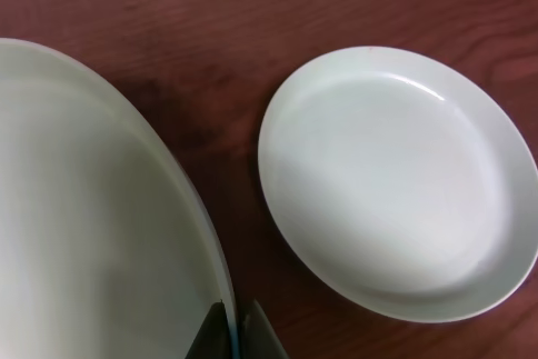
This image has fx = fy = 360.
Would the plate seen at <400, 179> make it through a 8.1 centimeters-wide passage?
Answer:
no
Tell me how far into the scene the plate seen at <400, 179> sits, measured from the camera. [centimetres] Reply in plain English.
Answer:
I'd estimate 24.3 centimeters.
